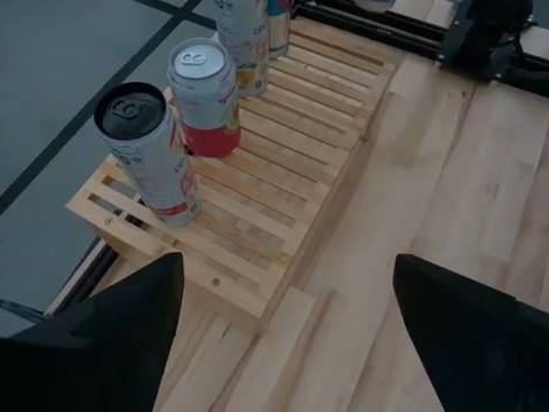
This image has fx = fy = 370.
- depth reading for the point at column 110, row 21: 81.8 inches.
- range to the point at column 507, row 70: 27.8 inches.
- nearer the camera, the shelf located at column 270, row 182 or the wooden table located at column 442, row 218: The shelf.
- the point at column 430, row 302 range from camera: 3.5 inches.
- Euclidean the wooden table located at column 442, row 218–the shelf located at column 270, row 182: 12.6 inches.
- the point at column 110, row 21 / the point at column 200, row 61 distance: 84.6 inches.
